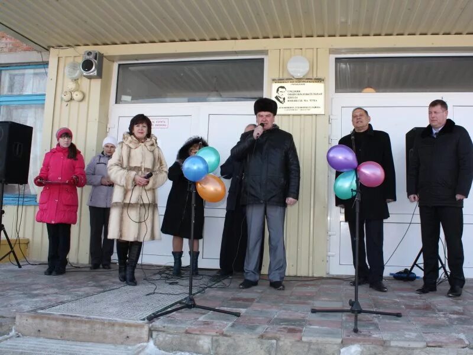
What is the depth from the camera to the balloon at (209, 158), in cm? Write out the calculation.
Edges: (201, 147), (216, 169)
Physical size across the view ≈ 24.6 cm
Size in pixels = √((216 − 201)² + (169 − 147)²) = 27 px
Focal length ≈ 430 px
Distance = focal length × physical size ÷ size in pixels = 430 × 24.6 ÷ 27 = 391.8 cm
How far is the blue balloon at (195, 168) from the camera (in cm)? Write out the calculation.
Edges: (194, 155), (194, 182)
Physical size across the view ≈ 23.4 cm
Size in pixels = 182 − 155 = 27 px
Distance = focal length × physical size ÷ size in pixels = 430 × 23.4 ÷ 27 = 372.7 cm
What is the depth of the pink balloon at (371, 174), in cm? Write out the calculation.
Edges: (357, 173), (384, 173)
Physical size across the view ≈ 24.1 cm
Size in pixels = 384 − 357 = 27 px
Distance = focal length × physical size ÷ size in pixels = 430 × 24.1 ÷ 27 = 383.8 cm
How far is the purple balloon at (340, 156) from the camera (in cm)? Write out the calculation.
Edges: (326, 158), (356, 158)
Physical size across the view ≈ 25.3 cm
Size in pixels = 356 − 326 = 30 px
Distance = focal length × physical size ÷ size in pixels = 430 × 25.3 ÷ 30 = 362.6 cm
